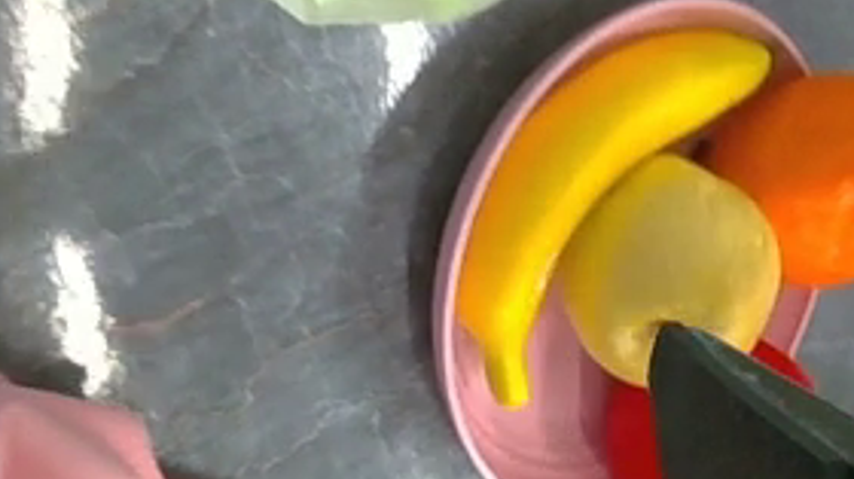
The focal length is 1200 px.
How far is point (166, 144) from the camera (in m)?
0.348
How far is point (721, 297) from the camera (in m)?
0.384
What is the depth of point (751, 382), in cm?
12.1
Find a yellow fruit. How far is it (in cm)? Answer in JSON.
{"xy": [678, 248], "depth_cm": 38.3}
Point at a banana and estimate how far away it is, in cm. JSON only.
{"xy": [657, 90], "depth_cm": 40.2}
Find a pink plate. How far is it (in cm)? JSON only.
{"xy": [535, 450], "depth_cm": 44.4}
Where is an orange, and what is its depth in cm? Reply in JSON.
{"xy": [840, 160], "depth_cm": 41.9}
